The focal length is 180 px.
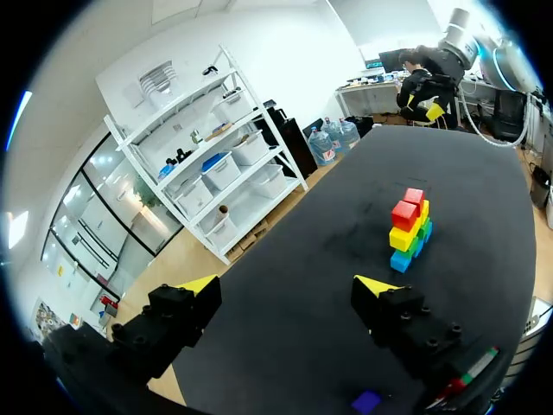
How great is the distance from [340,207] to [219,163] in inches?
46.37

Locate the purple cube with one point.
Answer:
(367, 402)

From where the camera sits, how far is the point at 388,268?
0.279 meters

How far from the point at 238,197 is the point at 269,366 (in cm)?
183.1

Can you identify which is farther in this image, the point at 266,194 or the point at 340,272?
the point at 266,194

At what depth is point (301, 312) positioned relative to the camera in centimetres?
29.6

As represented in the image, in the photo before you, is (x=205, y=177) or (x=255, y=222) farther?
(x=255, y=222)

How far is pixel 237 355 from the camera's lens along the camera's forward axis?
0.873ft

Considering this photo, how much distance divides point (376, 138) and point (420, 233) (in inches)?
21.12

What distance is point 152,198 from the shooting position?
2391 millimetres

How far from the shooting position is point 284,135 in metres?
1.782

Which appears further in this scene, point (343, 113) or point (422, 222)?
point (343, 113)

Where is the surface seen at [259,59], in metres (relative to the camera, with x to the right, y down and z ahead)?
(-0.306, -1.852, 1.629)

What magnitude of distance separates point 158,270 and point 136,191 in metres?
1.294

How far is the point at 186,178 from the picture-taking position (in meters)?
1.613

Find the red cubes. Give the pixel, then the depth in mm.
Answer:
(408,208), 212 mm

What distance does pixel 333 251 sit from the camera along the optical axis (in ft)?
1.213

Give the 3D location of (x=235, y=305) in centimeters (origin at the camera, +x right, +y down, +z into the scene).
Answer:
(-11.4, 21.8, 36.9)

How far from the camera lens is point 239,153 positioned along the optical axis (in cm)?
149.4
